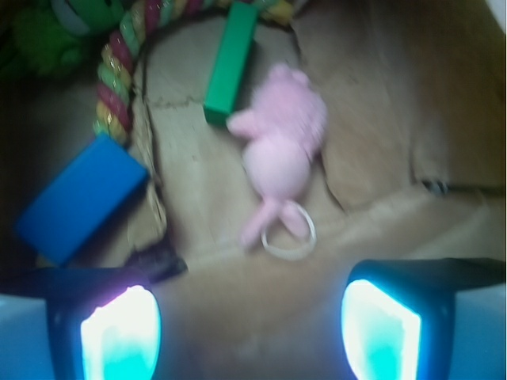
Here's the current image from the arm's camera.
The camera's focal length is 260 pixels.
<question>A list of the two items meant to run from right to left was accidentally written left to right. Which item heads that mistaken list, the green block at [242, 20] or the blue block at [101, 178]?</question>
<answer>The blue block</answer>
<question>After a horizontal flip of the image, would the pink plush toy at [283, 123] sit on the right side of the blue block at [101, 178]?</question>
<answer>No</answer>
